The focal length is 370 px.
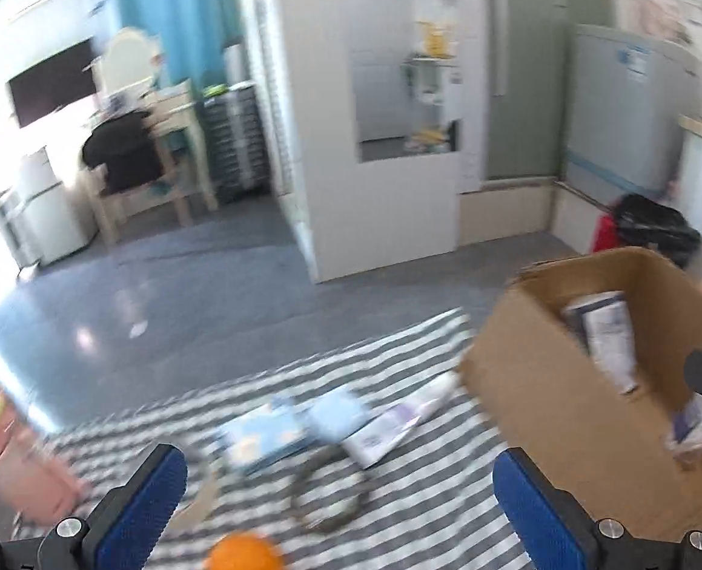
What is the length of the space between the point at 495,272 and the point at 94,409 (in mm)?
1540

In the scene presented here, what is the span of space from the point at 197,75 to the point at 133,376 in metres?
1.95

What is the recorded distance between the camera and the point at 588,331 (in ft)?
1.06

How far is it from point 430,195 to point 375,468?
1204 millimetres

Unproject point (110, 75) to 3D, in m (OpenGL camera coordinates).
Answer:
(-1.512, 1.446, -1.779)

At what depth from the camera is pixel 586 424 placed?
214 mm

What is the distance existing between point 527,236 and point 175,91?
2.19m

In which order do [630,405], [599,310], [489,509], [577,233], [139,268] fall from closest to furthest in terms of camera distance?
1. [630,405]
2. [489,509]
3. [599,310]
4. [577,233]
5. [139,268]

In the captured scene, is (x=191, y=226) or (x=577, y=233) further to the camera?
(x=191, y=226)

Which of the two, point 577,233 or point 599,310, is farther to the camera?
point 577,233

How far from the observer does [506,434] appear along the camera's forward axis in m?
0.28

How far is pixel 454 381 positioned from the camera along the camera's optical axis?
1.075 ft

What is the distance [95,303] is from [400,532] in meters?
1.77

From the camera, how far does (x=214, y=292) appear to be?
55.96 inches

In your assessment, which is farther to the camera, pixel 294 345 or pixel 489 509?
pixel 294 345

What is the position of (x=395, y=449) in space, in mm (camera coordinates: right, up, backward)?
(39, -137, -290)

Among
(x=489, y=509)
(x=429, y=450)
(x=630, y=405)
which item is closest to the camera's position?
(x=630, y=405)

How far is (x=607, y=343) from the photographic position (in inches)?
12.64

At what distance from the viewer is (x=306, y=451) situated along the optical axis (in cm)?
29.8

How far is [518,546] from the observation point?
20.3cm

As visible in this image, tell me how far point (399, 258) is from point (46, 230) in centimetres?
222.8

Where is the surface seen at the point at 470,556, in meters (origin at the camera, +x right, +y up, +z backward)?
(0.089, -0.190, -0.205)

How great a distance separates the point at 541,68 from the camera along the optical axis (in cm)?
120.5
